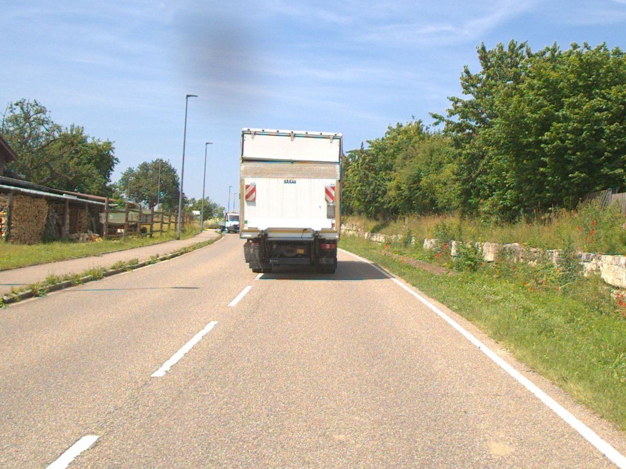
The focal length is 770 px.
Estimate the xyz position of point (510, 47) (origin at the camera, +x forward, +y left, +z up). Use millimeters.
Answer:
(30496, -8031, 7230)

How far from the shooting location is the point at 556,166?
21.7m

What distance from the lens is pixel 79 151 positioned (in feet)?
219

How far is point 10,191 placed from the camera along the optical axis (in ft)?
102

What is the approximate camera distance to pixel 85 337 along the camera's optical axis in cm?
973

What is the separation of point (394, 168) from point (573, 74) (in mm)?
31249

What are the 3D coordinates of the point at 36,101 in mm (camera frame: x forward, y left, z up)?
(58886, 20741, 9541)

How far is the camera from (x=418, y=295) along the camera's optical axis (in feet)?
50.9

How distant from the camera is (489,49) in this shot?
107ft

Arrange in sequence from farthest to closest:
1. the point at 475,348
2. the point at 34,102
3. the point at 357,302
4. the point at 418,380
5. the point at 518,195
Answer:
the point at 34,102 > the point at 518,195 > the point at 357,302 > the point at 475,348 > the point at 418,380

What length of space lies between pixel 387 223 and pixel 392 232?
1021 centimetres

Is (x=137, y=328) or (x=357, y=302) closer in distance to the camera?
(x=137, y=328)

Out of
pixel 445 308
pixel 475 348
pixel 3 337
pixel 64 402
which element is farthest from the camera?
pixel 445 308

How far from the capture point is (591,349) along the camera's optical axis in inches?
332

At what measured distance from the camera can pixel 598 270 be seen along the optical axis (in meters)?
14.2

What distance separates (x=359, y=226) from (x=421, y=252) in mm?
27956

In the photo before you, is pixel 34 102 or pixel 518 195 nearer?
pixel 518 195

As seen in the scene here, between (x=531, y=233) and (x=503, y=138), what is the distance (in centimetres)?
440

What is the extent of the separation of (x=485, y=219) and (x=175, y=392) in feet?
83.1

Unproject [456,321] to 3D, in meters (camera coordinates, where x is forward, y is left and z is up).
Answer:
(11.46, -2.17, -1.26)

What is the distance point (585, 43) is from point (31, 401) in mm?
21162

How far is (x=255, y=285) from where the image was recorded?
57.3 feet
